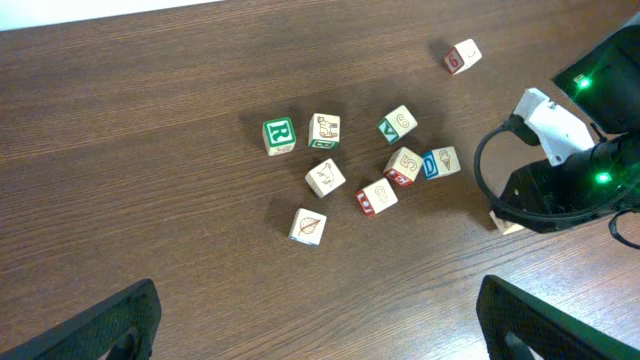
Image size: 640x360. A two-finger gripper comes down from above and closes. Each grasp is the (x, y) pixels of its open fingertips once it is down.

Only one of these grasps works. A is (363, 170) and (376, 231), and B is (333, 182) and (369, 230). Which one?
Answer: A

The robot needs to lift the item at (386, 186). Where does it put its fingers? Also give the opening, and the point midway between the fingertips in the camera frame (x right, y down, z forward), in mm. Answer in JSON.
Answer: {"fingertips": [[357, 178], [385, 219]], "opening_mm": 58, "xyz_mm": [59, 21, 377]}

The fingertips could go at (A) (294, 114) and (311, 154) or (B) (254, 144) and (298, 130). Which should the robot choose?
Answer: B

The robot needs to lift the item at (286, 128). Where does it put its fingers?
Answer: [[255, 145], [299, 135]]

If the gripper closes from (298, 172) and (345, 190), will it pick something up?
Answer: Yes

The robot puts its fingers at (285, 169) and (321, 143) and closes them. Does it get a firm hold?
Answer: No

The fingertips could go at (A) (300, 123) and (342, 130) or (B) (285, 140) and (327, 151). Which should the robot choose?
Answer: A

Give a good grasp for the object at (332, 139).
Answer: [[299, 133], [342, 137]]

